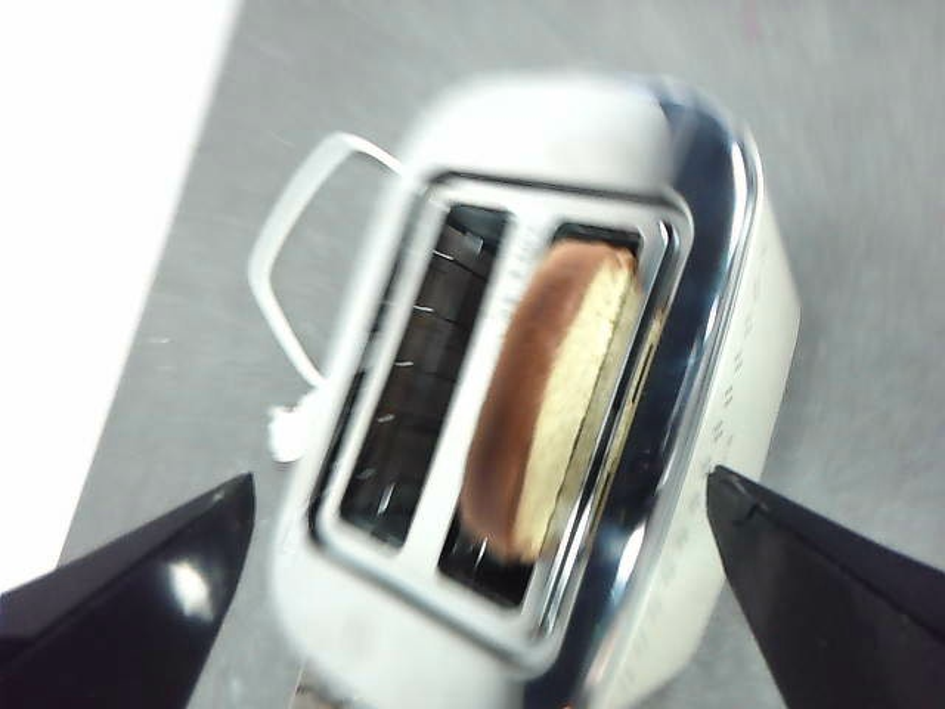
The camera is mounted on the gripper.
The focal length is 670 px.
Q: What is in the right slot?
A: A piece of bread
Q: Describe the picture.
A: A blurry view from above shows a white and chrome two-slot toaster on a grey surface, with bread in one slot and dark gripper fingers at the lower edges.
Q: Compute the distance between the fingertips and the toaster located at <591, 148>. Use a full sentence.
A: The toaster located at <591, 148> lies roughly 6.4 in from the fingertips.
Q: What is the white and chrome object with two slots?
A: A toaster
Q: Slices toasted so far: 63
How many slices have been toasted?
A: 63 slices
